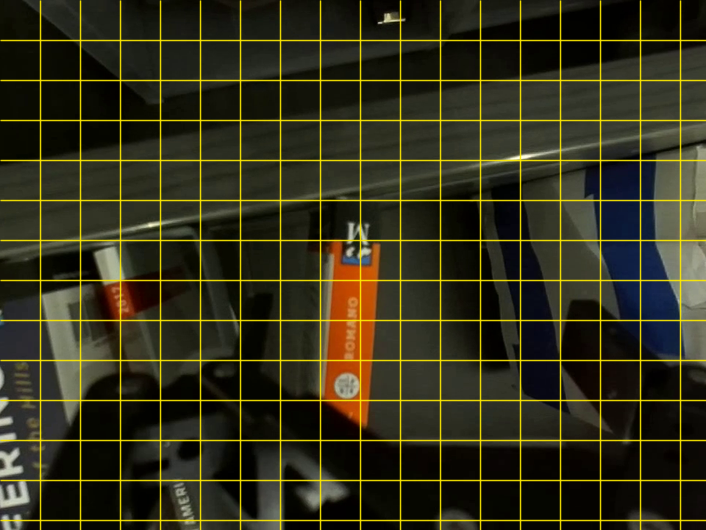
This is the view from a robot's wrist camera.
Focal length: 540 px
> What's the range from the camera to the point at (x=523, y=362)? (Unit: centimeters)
47.6 centimeters
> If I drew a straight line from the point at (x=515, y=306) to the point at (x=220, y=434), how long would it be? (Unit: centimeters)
39.5 centimeters
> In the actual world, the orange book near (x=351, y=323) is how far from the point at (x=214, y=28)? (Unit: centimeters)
43.3 centimeters
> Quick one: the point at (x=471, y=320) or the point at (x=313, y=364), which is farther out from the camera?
the point at (x=471, y=320)
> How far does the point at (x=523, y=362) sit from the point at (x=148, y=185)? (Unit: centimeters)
39.7 centimeters
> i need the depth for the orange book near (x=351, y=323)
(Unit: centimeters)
16.4 centimeters
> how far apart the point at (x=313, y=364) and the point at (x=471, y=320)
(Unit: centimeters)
38.6 centimeters
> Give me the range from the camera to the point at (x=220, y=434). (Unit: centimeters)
11.4 centimeters
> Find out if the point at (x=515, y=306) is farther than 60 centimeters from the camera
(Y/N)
N
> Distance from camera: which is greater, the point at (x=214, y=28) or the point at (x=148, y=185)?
the point at (x=214, y=28)
